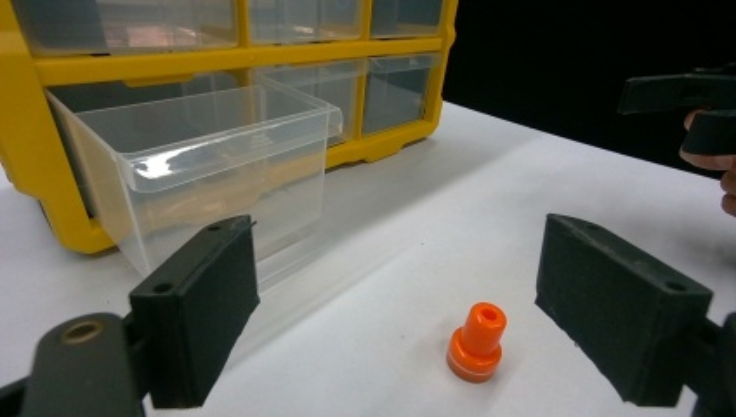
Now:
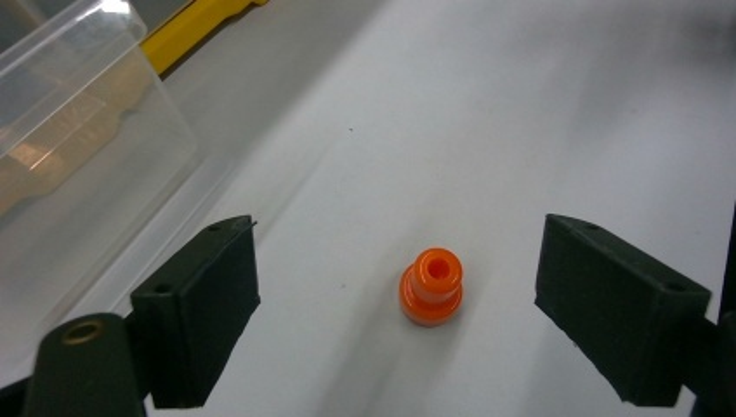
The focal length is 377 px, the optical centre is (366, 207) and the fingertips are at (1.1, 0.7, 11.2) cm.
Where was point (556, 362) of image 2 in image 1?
out of view
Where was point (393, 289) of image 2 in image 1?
[442, 349]
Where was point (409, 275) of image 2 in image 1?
[461, 330]
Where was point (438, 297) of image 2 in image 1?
[484, 346]
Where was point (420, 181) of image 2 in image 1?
[470, 285]
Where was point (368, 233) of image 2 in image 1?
[426, 308]
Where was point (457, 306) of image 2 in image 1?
[497, 365]
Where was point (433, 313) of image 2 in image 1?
[478, 365]
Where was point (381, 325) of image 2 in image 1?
[431, 373]
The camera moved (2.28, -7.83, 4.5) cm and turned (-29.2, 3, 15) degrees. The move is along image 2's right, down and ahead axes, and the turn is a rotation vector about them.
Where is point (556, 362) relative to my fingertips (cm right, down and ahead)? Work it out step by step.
Match in image 1: out of view, so can't triangulate
Estimated depth ≈ 14.9 cm
Right of the camera = (x - centre x) × depth / focal length = (556 - 366) × 14.9 / 377 = 7.5 cm
Down from the camera = (y - centre y) × depth / focal length = (362 - 207) × 14.9 / 377 = 6.1 cm
From the fingertips = (right, down, depth) - fingertips = (7.5, 6.1, 14.9) - (1.1, 0.7, 11.2) = (6.4, 5.4, 3.7) cm
If I closed now, would that point be between the fingertips? no
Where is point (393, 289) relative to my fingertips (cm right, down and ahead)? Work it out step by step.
Match in image 1: (442, 349)
Lens distortion: small
Corrected for the turn = (442, 349) rotated by (29.2, -3, -15) degrees = (426, 131)
Parallax in y = 131 - 289 = -158 px
Pixels from centre = 131 - 207 = -76 px
Depth = (focal length × move down - pixels from centre × move ahead) / parallax = (377 × (-7.83) - (-76) × 4.5) / (-158) = (-2951.91 - (-342)) / (-158) = -2609.91 / (-158) = 16.5 cm
Right of the camera = (x - centre x) × depth / focal length = (393 - 366) × 16.5 / 377 = 1.2 cm
Down from the camera = (y - centre y) × depth / focal length = (289 - 207) × 16.5 / 377 = 3.6 cm
From the fingertips = (right, down, depth) - fingertips = (1.2, 3.6, 16.5) - (1.1, 0.7, 11.2) = (0.1, 2.9, 5.3) cm
If I closed now, would that point be between the fingertips? no
